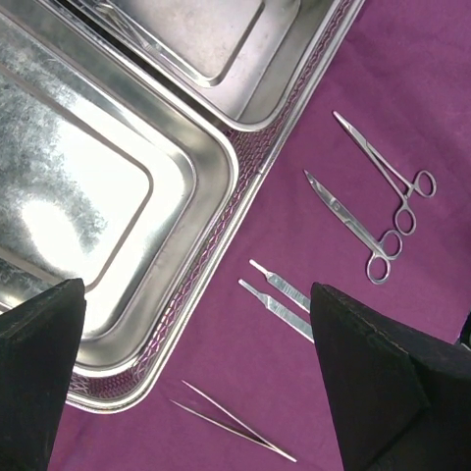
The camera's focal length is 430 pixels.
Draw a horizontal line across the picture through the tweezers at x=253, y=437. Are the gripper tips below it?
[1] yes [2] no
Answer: [2] no
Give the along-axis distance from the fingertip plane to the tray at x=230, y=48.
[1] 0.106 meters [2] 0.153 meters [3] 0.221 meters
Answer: [3] 0.221 meters
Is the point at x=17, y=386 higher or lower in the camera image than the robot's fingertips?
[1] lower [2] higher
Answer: [1] lower
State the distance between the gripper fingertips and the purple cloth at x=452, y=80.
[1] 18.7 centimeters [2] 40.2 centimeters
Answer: [2] 40.2 centimeters
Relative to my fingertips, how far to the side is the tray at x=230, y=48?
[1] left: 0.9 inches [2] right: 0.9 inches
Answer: [2] right: 0.9 inches
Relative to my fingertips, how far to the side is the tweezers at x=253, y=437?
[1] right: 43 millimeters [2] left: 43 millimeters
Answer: [1] right: 43 millimeters
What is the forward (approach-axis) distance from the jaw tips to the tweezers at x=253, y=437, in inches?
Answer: 0.5 inches
